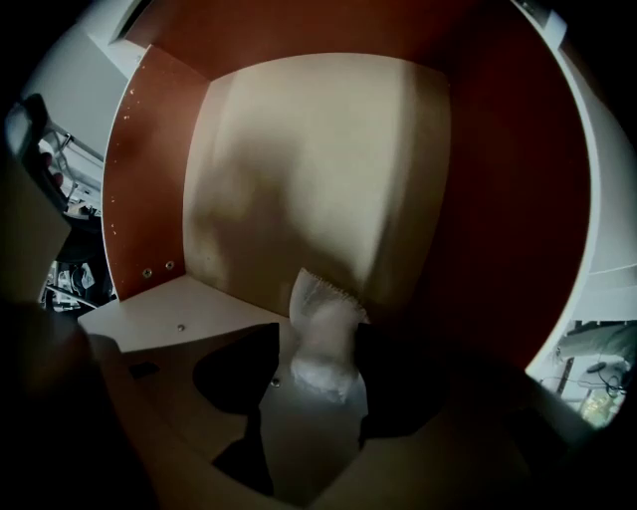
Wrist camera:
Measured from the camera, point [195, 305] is 0.134 m away.
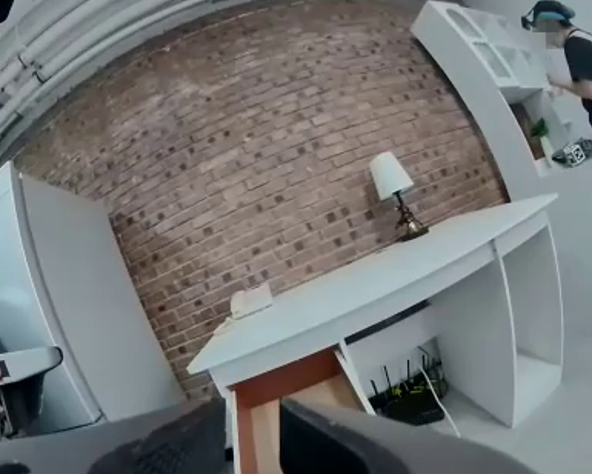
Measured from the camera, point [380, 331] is 0.939 m away.
